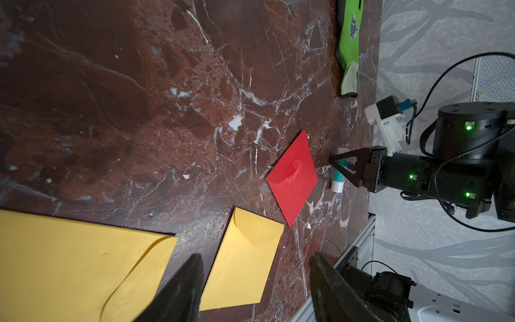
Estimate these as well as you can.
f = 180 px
Centering the tool tip on the red envelope at pixel (292, 178) calls for a sideways translation of 0.058m right.
The red envelope at pixel (292, 178) lies ahead of the gripper tips, along the gripper axis, by 0.183m.
